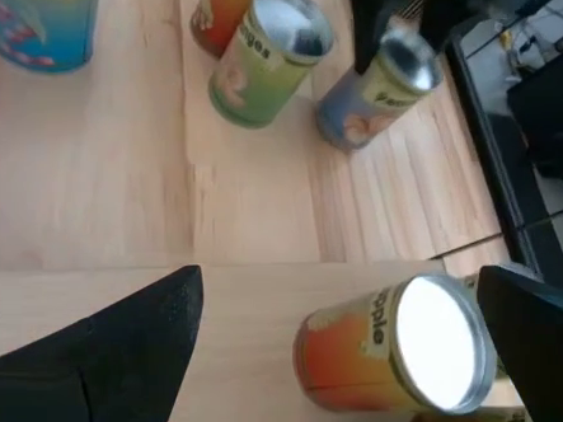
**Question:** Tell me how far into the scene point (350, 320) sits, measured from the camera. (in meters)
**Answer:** 0.222

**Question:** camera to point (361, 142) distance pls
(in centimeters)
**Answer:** 40.8

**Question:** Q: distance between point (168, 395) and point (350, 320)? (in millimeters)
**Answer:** 150

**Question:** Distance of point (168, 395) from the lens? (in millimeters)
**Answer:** 87

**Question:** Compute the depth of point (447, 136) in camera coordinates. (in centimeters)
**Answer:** 51.5

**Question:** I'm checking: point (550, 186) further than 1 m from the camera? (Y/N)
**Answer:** Y

